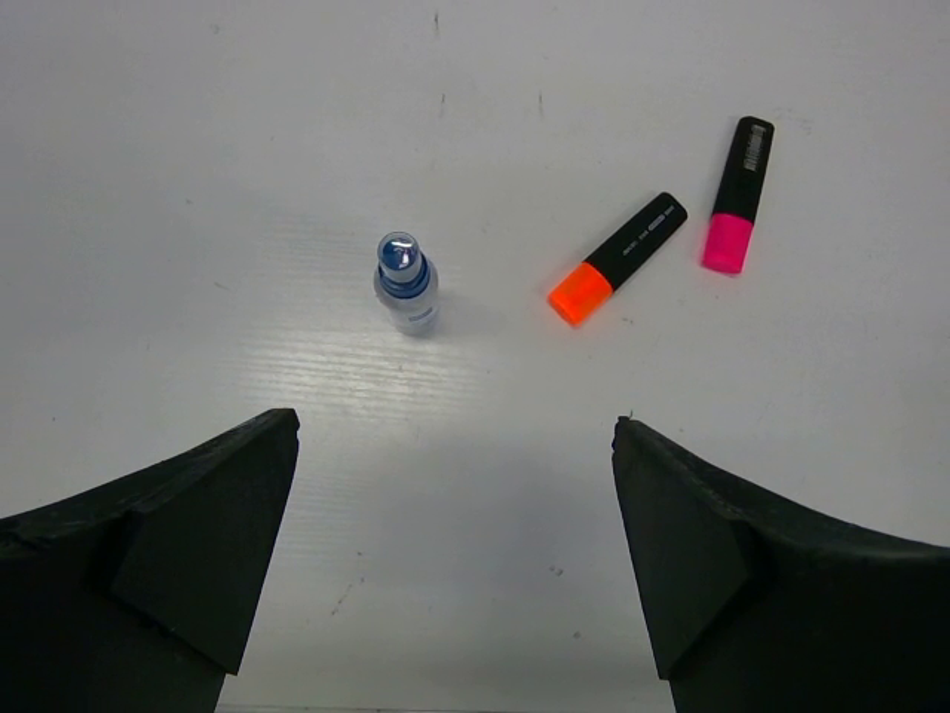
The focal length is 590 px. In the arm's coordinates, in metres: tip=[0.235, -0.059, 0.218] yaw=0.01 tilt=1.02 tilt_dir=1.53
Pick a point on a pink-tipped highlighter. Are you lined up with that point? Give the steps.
Pink-tipped highlighter: pixel (744, 177)
Going straight down, the gripper lands at: (435, 436)
Error right in the picture ≈ 0.192 m
Error up in the picture ≈ 0.164 m
Picture right, in the arm's axes = (cos(yaw), sin(yaw)) = (cos(0.01), sin(0.01)) = (1.000, 0.010)
Picture up, in the arm's axes = (-sin(yaw), cos(yaw)) = (-0.010, 1.000)
Move = error right × picture right + error up × picture up = 0.192 × (1.000, 0.010) + 0.164 × (-0.010, 1.000) = (0.190, 0.166) m
Goal = tip + move = (0.235, -0.059) + (0.190, 0.166) = (0.425, 0.107) m
Length of the move = √(0.190² + 0.166²) = 0.252 m
Lined up (within 0.02 m)? 0.252 ≥ 0.02, so no
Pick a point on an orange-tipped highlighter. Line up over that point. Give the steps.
Orange-tipped highlighter: pixel (628, 248)
Going straight down, the gripper lands at: (435, 436)
Error right in the picture ≈ 0.116 m
Error up in the picture ≈ 0.115 m
Picture right, in the arm's axes = (cos(yaw), sin(yaw)) = (cos(0.01), sin(0.01)) = (1.000, 0.010)
Picture up, in the arm's axes = (-sin(yaw), cos(yaw)) = (-0.010, 1.000)
Move = error right × picture right + error up × picture up = 0.116 × (1.000, 0.010) + 0.115 × (-0.010, 1.000) = (0.115, 0.116) m
Goal = tip + move = (0.235, -0.059) + (0.115, 0.116) = (0.350, 0.057) m
Length of the move = √(0.115² + 0.116²) = 0.163 m
Lined up already (within 0.02 m)? 0.163 ≥ 0.02, so no
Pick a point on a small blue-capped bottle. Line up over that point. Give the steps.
Small blue-capped bottle: pixel (407, 278)
Going straight down, the gripper lands at: (435, 436)
Error right in the picture ≈ -0.015 m
Error up in the picture ≈ 0.065 m
Picture right, in the arm's axes = (cos(yaw), sin(yaw)) = (cos(0.01), sin(0.01)) = (1.000, 0.010)
Picture up, in the arm's axes = (-sin(yaw), cos(yaw)) = (-0.010, 1.000)
Move = error right × picture right + error up × picture up = -0.015 × (1.000, 0.010) + 0.065 × (-0.010, 1.000) = (-0.016, 0.065) m
Goal = tip + move = (0.235, -0.059) + (-0.016, 0.065) = (0.219, 0.006) m
Length of the move = √((-0.016)² + 0.065²) = 0.067 m
Lined up already (within 0.02 m)? 0.067 ≥ 0.02, so no
